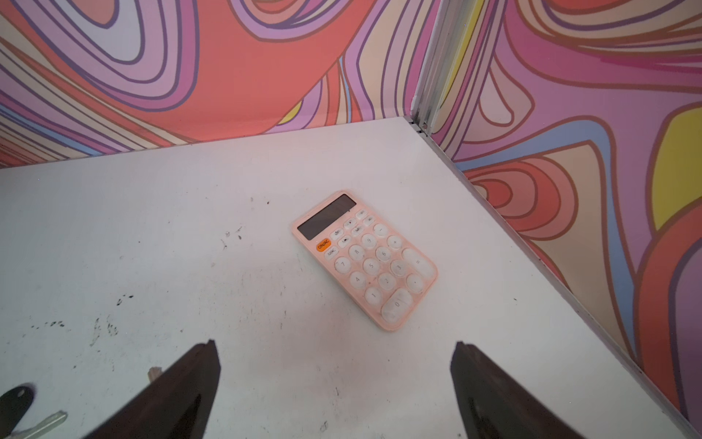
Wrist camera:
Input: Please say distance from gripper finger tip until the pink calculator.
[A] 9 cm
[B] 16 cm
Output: B
